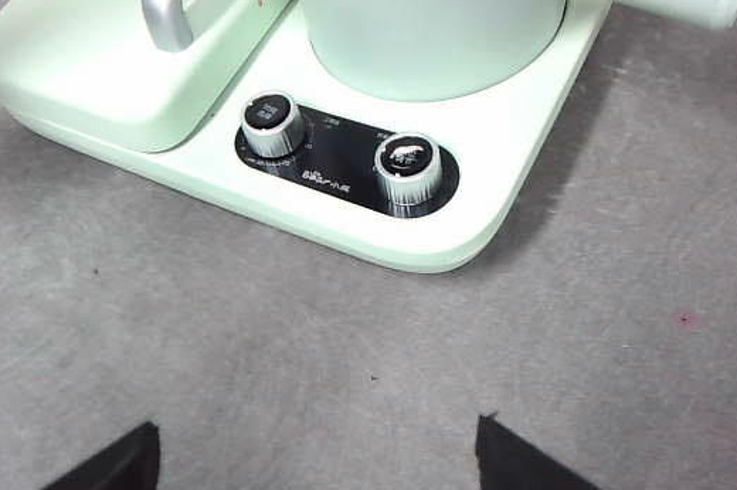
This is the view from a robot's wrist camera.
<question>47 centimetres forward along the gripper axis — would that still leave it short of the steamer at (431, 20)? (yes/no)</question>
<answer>No.</answer>
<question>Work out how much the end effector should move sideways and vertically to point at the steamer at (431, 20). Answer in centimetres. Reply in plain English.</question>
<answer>Jog 5.6 centimetres to the right and 8.1 centimetres up.</answer>
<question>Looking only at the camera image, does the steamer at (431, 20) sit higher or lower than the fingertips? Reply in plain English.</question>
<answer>The steamer at (431, 20) is higher in the camera image.</answer>
